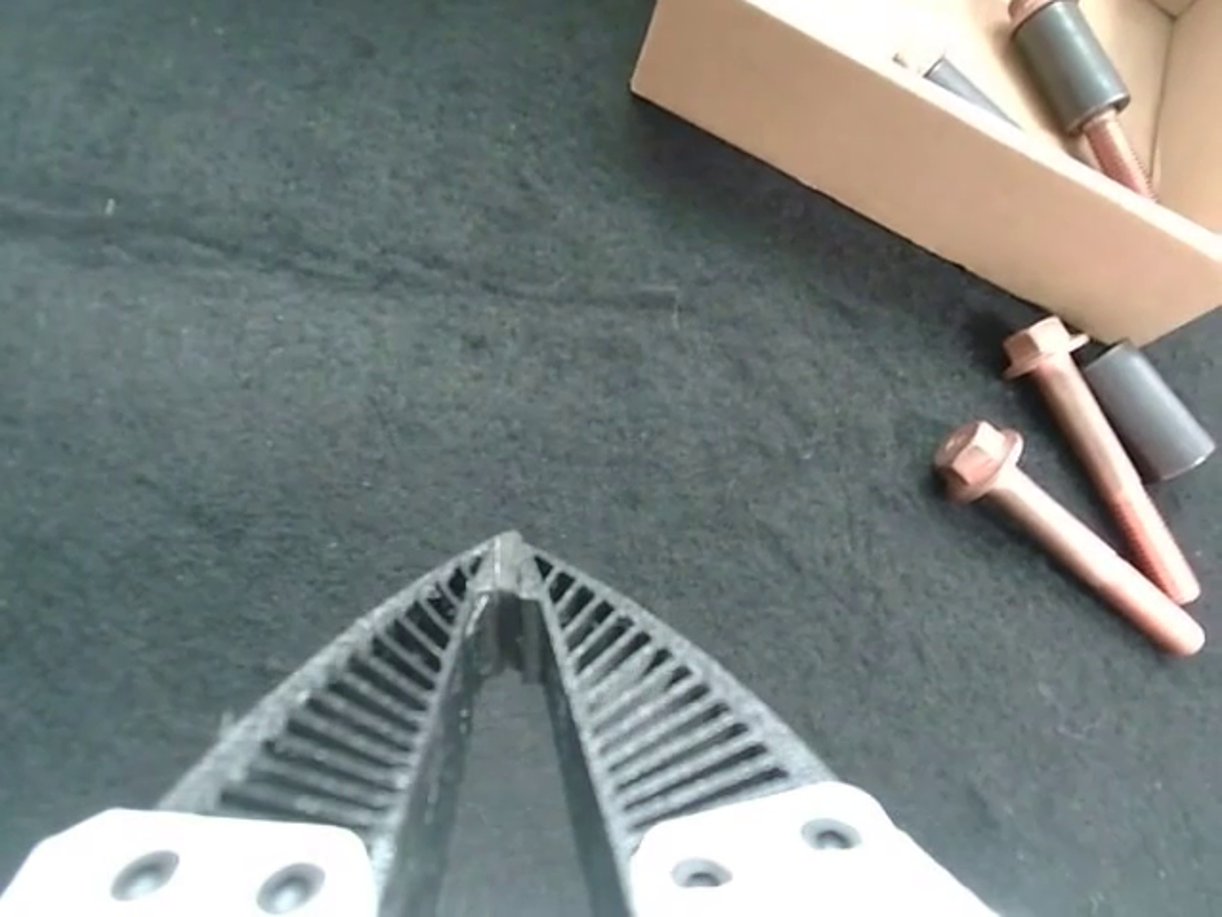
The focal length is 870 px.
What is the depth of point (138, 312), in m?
0.163
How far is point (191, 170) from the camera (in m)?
0.175
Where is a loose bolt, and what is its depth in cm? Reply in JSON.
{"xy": [1070, 541], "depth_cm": 19.2}
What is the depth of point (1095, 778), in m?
0.181
